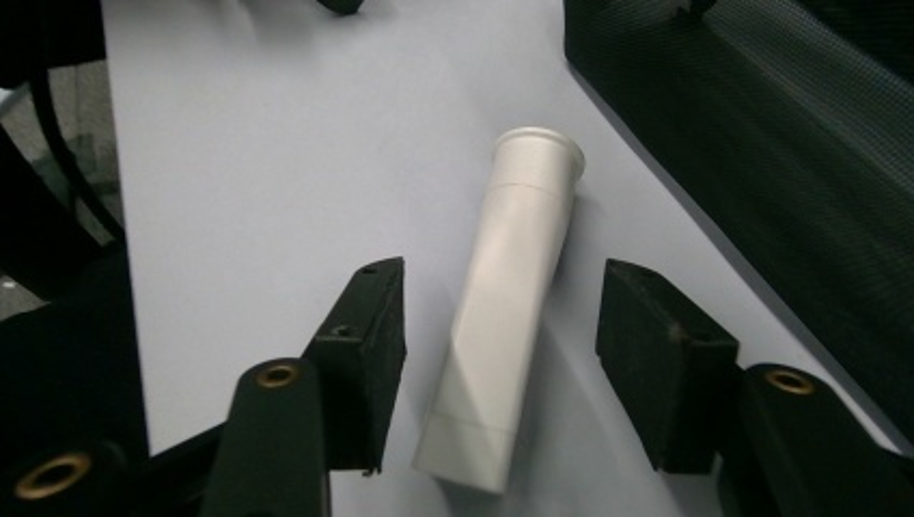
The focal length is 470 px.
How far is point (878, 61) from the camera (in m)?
0.15
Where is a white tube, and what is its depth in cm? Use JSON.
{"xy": [464, 451], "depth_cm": 9.5}
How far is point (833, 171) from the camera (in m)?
0.14
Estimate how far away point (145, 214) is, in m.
0.16
